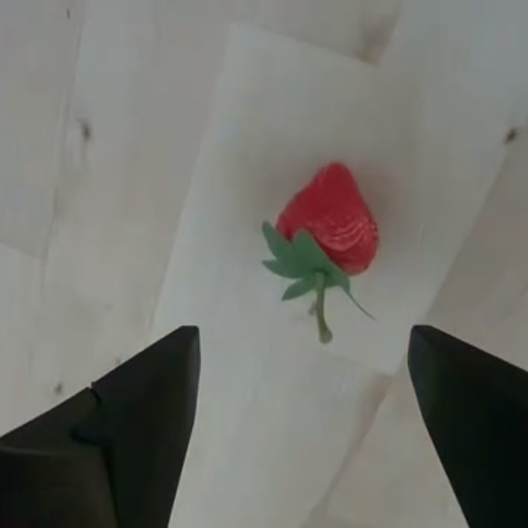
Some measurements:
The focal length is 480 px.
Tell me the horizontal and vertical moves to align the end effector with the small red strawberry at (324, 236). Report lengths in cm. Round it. right 1, up 2
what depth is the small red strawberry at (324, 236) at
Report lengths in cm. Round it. 13
